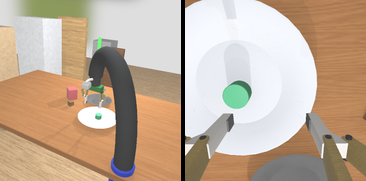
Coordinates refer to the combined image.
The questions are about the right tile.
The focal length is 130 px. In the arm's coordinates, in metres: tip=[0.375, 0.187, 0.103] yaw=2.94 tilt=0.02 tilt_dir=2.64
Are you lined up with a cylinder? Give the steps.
Cylinder: at (237, 94)
Going straight down, the gripper lands at: (271, 99)
Gap right in the picture ≈ -0.044 m
Gap up in the picture ≈ 0.016 m
Picture right, in the arm's axes = (cos(yaw), sin(yaw)) = (cos(2.94), sin(2.94)) = (-0.980, 0.200)
Picture up, in the arm's axes = (-sin(yaw), cos(yaw)) = (-0.200, -0.980)
Move = gap right * picture right + gap up * picture up = -0.044 * (-0.980, 0.200) + 0.016 * (-0.200, -0.980) = (0.040, -0.024) m
New position = tip + move = (0.375, 0.187) + (0.040, -0.024) = (0.415, 0.163) m
Length of the move = sqrt(0.040^2 + (-0.024)^2) = 0.047 m
Lined up (within 0.02 m)? 0.047 >= 0.02, so no
